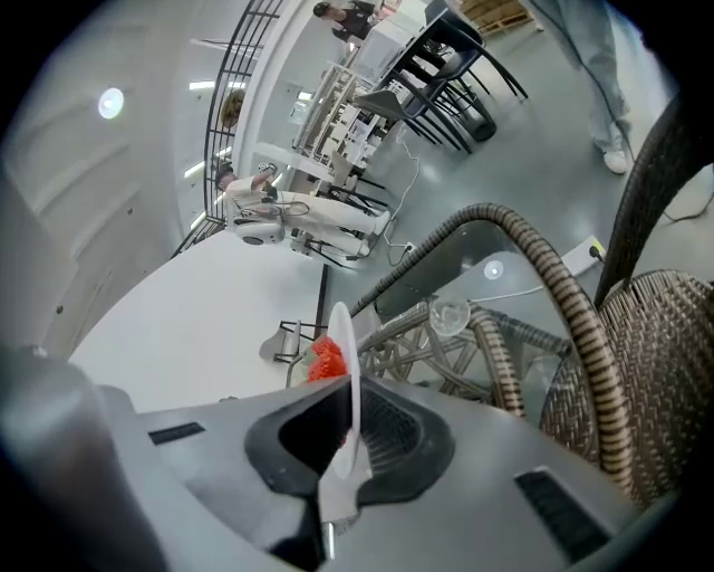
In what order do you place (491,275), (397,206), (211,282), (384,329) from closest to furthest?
(384,329) < (491,275) < (397,206) < (211,282)

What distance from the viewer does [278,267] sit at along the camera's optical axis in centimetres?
242.4

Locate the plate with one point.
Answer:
(340, 333)

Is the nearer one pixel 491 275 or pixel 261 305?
pixel 491 275

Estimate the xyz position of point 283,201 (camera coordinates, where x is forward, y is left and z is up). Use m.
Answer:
(1.220, 0.602, 0.725)

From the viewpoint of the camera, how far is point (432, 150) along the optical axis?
1.157m

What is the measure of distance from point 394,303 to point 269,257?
271.0 cm

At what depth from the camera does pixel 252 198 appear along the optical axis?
1.115m

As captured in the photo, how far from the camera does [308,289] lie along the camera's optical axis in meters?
2.498

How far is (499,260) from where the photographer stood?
58.6 centimetres

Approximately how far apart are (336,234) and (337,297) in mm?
865

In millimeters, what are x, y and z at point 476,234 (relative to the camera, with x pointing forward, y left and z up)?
(105, -88, 41)

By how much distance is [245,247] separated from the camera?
2.296m

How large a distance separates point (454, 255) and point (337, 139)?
371.1 cm

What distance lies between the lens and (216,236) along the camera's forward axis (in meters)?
2.103

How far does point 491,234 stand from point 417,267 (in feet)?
0.231

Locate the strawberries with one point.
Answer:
[322,361]

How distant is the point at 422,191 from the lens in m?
1.176

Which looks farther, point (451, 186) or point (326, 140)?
point (326, 140)
